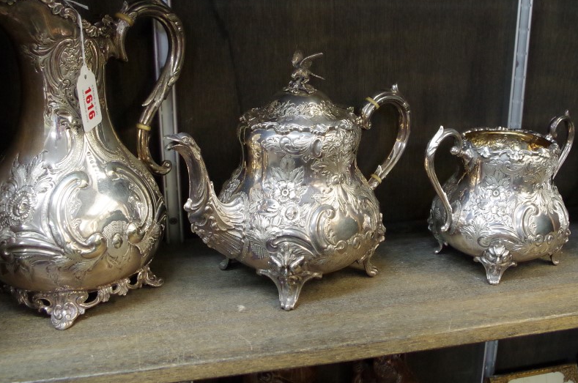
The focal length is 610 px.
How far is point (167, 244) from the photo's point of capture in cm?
84

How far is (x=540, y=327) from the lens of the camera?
2.17 feet

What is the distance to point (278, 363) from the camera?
0.60m

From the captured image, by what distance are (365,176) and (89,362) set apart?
17.9 inches

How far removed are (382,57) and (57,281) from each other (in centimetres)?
49

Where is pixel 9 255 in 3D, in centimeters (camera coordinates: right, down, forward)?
(-27, 6, 62)

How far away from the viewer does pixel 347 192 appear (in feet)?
2.24

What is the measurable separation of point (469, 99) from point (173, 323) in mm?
515

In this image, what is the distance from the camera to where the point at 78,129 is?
648mm

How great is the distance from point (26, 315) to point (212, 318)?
7.6 inches

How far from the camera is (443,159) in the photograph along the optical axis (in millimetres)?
894

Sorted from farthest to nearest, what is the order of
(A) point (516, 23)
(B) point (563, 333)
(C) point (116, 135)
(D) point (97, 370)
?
(B) point (563, 333)
(A) point (516, 23)
(C) point (116, 135)
(D) point (97, 370)

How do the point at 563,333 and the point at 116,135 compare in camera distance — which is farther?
the point at 563,333

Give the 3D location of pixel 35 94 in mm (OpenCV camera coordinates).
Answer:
(-258, -100, 644)

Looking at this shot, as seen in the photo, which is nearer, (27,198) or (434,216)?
(27,198)

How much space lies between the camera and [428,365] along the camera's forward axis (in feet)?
3.31

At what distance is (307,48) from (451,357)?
564mm

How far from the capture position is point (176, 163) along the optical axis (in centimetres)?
81

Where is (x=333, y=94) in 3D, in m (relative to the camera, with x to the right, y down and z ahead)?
(0.06, -0.13, 0.83)

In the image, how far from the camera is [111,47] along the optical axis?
68cm

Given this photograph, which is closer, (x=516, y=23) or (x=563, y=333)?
(x=516, y=23)

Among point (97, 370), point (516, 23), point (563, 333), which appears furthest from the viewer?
point (563, 333)

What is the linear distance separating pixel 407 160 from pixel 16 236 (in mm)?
516
